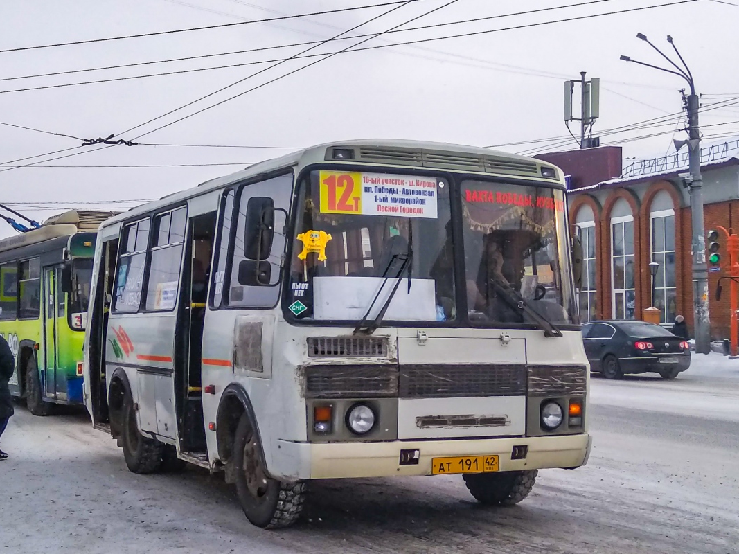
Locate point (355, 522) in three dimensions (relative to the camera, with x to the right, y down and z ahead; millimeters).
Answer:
(-105, 1864, 7632)

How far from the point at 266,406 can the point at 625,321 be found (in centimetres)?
2009

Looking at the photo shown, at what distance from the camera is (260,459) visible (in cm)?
701

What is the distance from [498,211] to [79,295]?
9455 millimetres

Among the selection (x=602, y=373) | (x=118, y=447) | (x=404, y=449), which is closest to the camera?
(x=404, y=449)

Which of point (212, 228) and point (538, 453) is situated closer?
point (538, 453)

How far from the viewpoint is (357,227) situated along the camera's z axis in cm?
689

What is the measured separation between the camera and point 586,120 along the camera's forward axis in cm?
5551

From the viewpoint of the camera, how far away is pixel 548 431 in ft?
23.6

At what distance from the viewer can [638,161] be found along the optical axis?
46.2m

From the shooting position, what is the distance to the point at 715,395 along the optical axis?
1937 cm

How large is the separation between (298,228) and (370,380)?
114cm

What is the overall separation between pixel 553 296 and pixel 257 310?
219 centimetres

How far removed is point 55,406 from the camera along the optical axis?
17.4m

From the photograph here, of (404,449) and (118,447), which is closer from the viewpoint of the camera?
(404,449)

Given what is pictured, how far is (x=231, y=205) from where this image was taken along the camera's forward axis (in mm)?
8075

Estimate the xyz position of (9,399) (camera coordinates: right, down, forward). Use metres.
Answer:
(-4.13, 1.40, 11.47)

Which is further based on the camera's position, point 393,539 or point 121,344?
point 121,344

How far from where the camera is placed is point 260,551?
6.61 metres

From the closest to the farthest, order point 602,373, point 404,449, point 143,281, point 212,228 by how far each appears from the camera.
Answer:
1. point 404,449
2. point 212,228
3. point 143,281
4. point 602,373

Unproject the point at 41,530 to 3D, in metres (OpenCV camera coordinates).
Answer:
(-2.43, 1.88, 7.42)

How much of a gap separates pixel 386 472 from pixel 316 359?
2.90 feet

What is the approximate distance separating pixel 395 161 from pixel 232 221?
158cm
